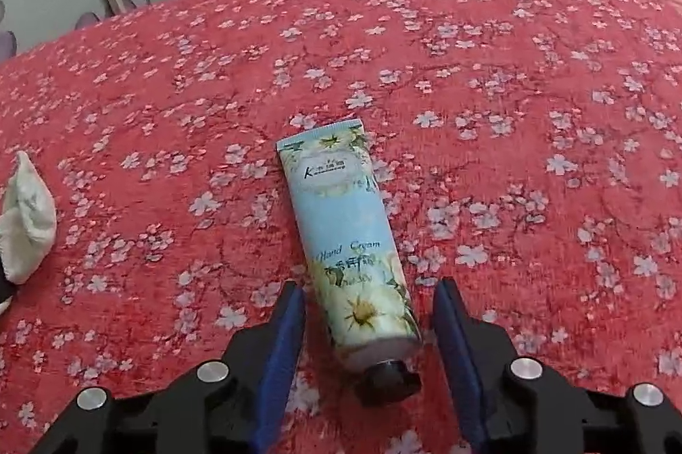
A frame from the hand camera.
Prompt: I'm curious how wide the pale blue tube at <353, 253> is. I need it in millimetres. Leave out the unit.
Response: 27

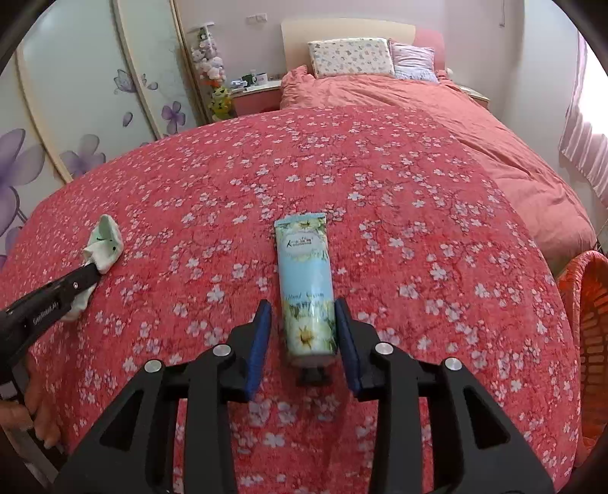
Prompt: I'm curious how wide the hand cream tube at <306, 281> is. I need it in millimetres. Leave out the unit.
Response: 26

